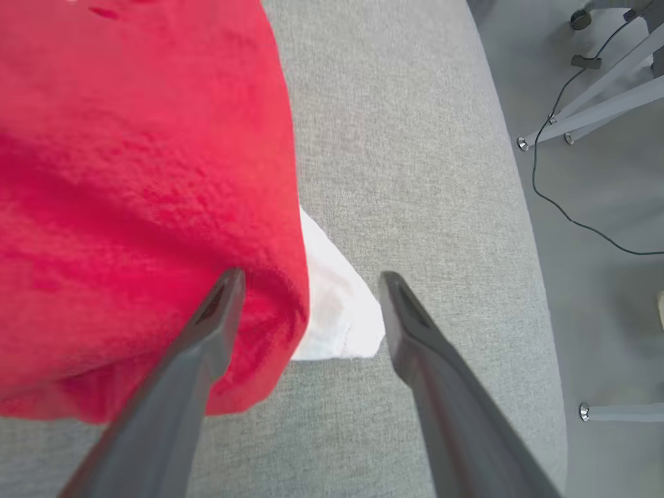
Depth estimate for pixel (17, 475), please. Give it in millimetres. Estimated at 87 mm.
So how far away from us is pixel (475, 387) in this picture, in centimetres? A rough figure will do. Depth: 7 cm.
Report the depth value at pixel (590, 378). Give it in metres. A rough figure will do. Roughly 0.81 m from the viewpoint.
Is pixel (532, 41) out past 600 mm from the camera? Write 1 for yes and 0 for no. 1
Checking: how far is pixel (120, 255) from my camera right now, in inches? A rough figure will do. I'd estimate 4 in.
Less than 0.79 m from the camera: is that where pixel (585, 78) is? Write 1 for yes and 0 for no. 0
